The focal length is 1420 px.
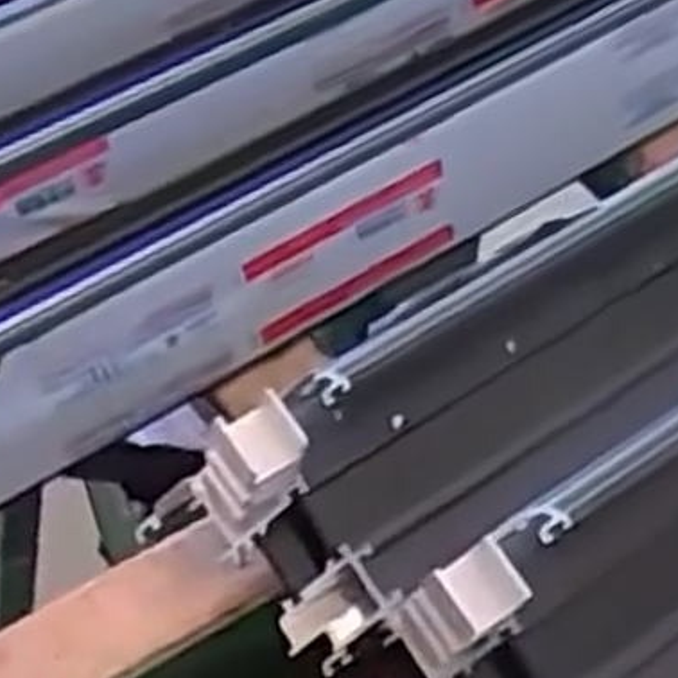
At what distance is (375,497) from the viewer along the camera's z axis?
48.3 cm

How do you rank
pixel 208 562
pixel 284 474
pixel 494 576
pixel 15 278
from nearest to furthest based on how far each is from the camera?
pixel 494 576, pixel 284 474, pixel 208 562, pixel 15 278

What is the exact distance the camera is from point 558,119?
0.66m

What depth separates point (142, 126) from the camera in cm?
63.2

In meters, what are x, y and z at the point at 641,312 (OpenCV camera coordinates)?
(0.112, -0.010, 0.524)

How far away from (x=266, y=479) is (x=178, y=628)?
78 mm

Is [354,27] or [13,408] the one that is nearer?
[13,408]

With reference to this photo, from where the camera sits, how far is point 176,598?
0.51m

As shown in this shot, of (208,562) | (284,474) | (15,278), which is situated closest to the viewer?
(284,474)

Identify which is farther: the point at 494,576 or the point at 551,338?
the point at 551,338

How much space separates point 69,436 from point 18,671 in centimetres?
12.0

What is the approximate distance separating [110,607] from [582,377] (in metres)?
0.19

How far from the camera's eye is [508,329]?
0.52m

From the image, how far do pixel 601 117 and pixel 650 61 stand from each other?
0.04 meters

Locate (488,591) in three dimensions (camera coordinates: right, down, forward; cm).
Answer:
(4.5, 7.6, 42.6)

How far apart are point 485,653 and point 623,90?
0.32m

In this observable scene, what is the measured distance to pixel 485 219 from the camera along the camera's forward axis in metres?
0.67

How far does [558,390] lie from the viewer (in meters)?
0.50

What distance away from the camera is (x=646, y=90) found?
683mm

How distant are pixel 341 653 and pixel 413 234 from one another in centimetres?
22.7

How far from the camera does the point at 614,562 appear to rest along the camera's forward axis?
0.46 metres

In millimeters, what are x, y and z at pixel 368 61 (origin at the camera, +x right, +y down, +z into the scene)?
(14, -132, 679)

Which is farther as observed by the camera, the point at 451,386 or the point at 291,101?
the point at 291,101
